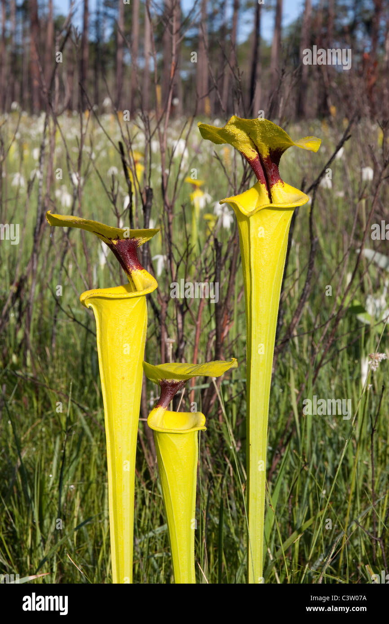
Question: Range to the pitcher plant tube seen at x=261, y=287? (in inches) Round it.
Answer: about 31 in

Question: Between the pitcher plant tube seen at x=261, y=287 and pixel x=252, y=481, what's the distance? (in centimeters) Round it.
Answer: about 22 cm

